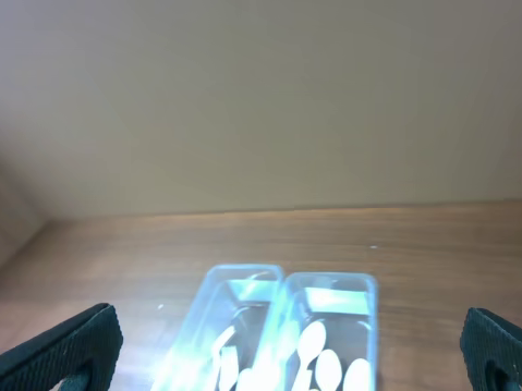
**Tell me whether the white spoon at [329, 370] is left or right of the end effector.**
right

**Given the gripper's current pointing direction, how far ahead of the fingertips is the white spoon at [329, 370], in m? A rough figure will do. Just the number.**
0.27

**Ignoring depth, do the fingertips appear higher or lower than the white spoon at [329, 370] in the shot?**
higher

